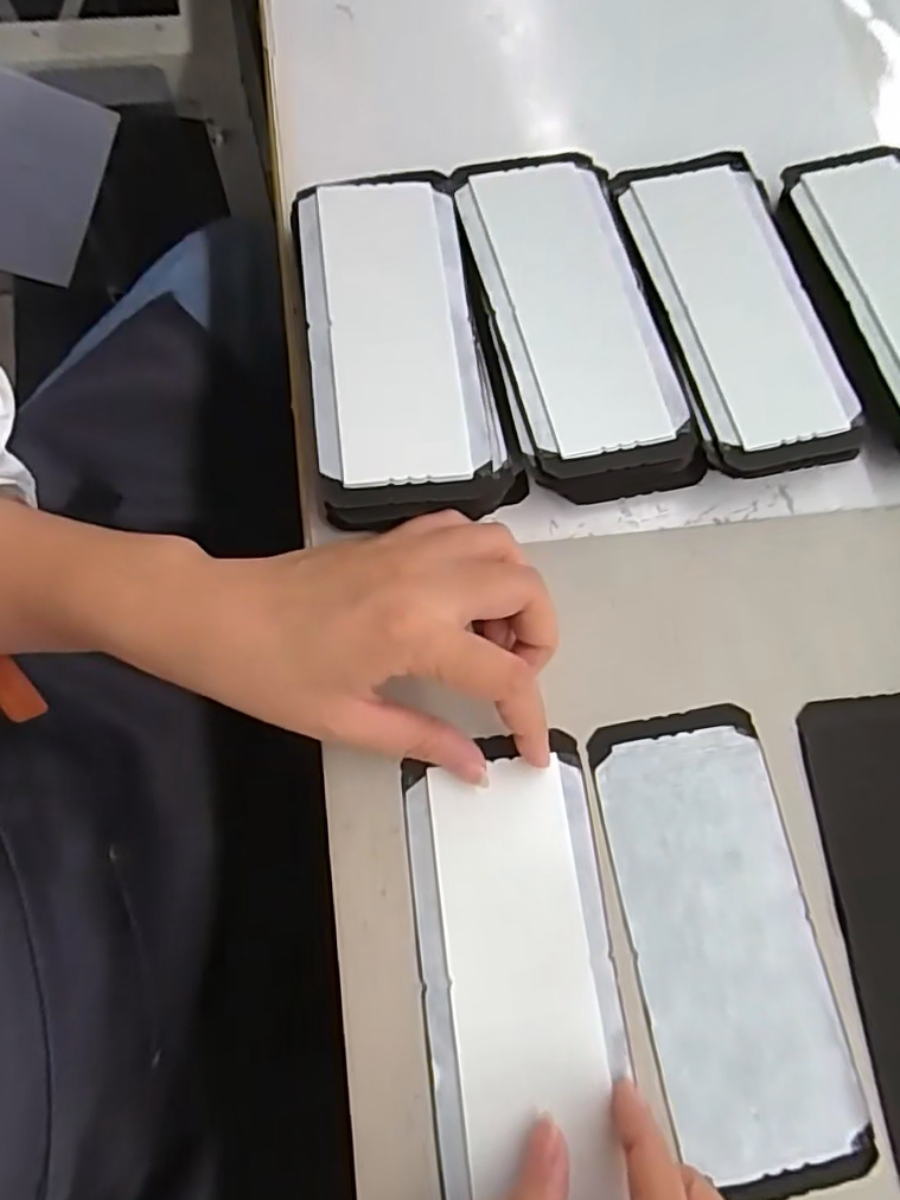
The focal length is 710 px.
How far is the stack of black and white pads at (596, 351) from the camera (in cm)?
32.6
